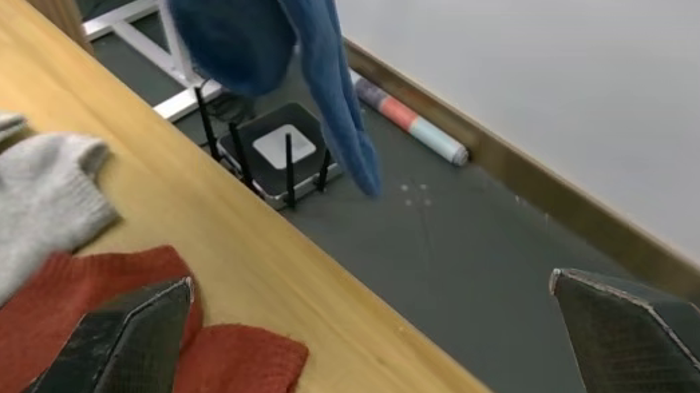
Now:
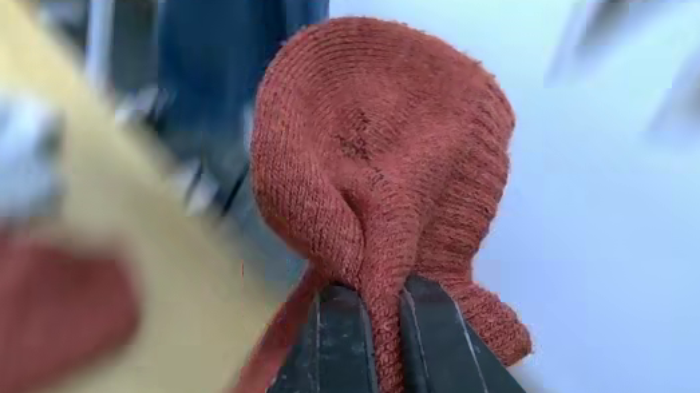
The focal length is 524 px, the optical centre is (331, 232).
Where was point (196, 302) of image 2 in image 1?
[253, 301]
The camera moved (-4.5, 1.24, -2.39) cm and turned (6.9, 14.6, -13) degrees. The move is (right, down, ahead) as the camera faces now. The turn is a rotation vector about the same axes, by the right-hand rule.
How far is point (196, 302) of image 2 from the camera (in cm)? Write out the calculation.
Same point in image 1: (253, 301)
Lens distortion: small
Without the rotation = (253, 301) rotated by (-6.9, -14.6, 13) degrees = (82, 337)
Shift in x = 82 - 196 = -114 px
Pixels from centre = 82 - 331 = -249 px
Depth = (focal length * move right - pixels from centre * move ahead) / shift = (524 * (-4.5) - (-249) * (-2.39)) / (-114) = (-2358 - 595.11) / (-114) = -2953.11 / (-114) = 25.9 cm
